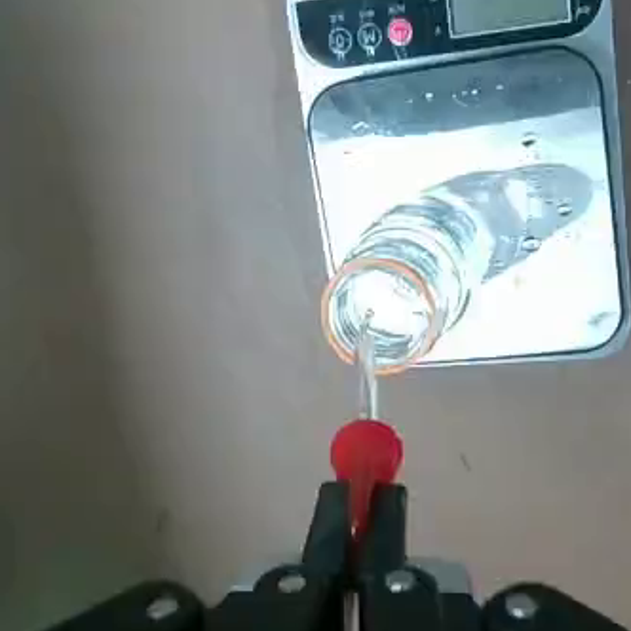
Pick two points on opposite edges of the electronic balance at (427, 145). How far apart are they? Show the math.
Real span ≈ 14.3 cm
Endpoints: (310, 153), (621, 133)
Span in pixels = sqrt((621 - 310)^2 + (153 - 133)^2) = 312 px
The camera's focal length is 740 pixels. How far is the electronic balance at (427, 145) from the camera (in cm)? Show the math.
Depth = focal length * real span / span in pixels = 740 * 14.3 / 312 = 33.9 cm
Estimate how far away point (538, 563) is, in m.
0.422
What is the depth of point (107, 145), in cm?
40.7
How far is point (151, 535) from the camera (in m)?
0.474
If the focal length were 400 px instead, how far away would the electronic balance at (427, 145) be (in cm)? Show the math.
Depth = focal length * real span / span in pixels = 400 * 14.3 / 312 = 18.3 cm
